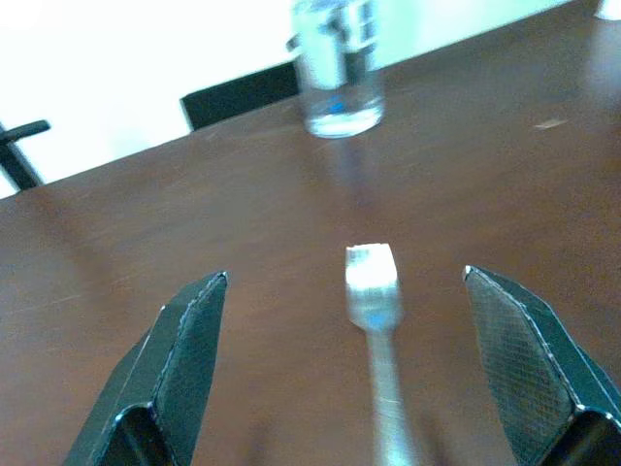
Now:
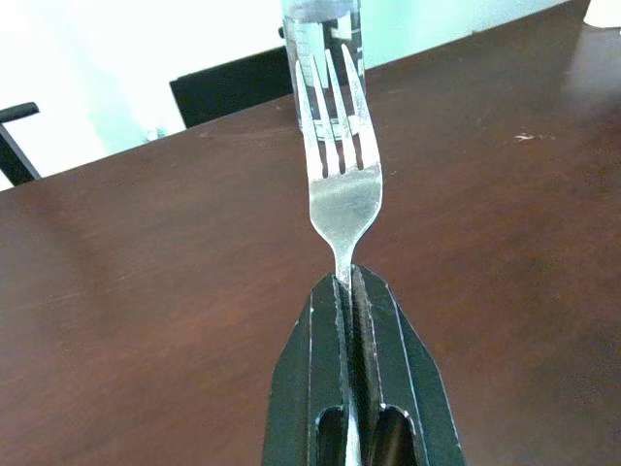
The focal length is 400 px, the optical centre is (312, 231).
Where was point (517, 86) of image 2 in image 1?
[534, 78]
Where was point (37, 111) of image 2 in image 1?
[48, 127]
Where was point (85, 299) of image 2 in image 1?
[83, 302]
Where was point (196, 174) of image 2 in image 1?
[201, 174]
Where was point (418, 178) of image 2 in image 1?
[435, 169]
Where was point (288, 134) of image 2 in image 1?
[296, 132]
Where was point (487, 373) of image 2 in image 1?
hidden
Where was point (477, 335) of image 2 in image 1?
hidden
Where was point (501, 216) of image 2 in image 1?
[528, 203]
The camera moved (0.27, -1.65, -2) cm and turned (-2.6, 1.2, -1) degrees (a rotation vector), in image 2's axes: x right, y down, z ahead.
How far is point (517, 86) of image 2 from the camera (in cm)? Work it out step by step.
In image 1: (534, 78)
Lens distortion: small
With the camera's turn undone = (534, 78) rotated by (2.6, -1.2, 1) degrees = (530, 63)
Disparity in y = 63 - 86 = -23 px
Pixels from centre = 63 - 231 = -168 px
Depth = (focal length * move down - pixels from centre * move ahead) / disparity = (400 * (-1.65) - (-168) * (-2)) / (-23) = (-660 - 336) / (-23) = -996 / (-23) = 43.3 cm
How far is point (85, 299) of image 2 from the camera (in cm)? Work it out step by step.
In image 1: (83, 302)
Lens distortion: small
With the camera's turn undone = (83, 302) rotated by (2.6, -1.2, 1) degrees = (72, 280)
Disparity in y = 280 - 299 = -19 px
Pixels from centre = 280 - 231 = 49 px
Depth = (focal length * move down - pixels from centre * move ahead) / disparity = (400 * (-1.65) - 49 * (-2)) / (-19) = (-660 - (-98)) / (-19) = -562 / (-19) = 29.6 cm
